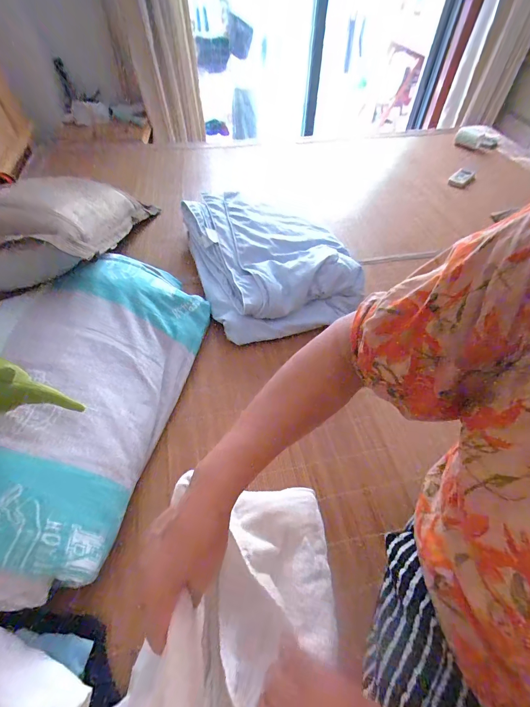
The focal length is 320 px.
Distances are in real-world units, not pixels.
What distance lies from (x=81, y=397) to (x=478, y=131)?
6.161 ft

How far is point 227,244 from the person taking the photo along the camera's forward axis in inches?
29.78

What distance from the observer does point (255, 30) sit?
4.967 ft

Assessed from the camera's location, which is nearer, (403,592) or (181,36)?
(403,592)

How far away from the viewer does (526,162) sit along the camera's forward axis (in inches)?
55.63

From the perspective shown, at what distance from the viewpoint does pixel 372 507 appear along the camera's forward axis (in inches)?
20.35

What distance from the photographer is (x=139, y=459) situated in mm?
495

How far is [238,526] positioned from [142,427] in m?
0.23

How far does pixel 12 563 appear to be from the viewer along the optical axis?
1.138 ft

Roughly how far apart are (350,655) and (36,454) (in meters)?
0.46

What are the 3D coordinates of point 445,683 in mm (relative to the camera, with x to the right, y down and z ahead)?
(164, 299, 293)

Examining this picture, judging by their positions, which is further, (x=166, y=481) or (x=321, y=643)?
(x=166, y=481)

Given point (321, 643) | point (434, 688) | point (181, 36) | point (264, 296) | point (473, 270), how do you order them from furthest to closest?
point (181, 36), point (264, 296), point (321, 643), point (434, 688), point (473, 270)

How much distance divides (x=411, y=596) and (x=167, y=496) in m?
0.35

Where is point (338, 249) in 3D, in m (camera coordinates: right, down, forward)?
(0.169, -0.240, 0.744)

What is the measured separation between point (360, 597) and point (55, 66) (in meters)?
2.12

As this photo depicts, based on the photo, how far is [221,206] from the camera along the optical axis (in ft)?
2.80

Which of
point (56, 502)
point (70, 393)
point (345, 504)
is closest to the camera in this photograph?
point (56, 502)

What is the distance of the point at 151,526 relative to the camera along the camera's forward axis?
48.5 centimetres

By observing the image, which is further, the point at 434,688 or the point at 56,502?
the point at 56,502

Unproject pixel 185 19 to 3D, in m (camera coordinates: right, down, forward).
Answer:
(-0.315, -1.320, 1.282)

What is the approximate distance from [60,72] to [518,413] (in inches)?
80.72

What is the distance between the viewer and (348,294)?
0.74m
